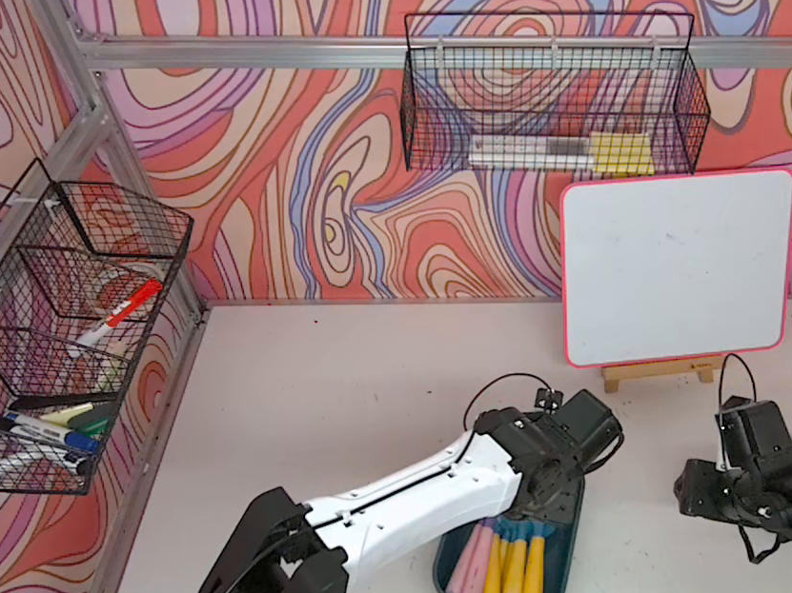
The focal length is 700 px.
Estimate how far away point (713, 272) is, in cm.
105.1
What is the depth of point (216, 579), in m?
0.500
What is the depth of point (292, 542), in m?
0.514
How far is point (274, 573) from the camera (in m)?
0.512
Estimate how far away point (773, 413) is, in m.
0.702
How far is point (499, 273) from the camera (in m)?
1.233
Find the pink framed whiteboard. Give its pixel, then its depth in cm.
(677, 265), 102.6 cm
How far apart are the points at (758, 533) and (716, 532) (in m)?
0.059
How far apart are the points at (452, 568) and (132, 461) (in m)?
0.553
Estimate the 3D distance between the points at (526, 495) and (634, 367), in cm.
52.6
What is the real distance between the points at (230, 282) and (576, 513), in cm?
79.1
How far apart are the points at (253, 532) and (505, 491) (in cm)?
20.0
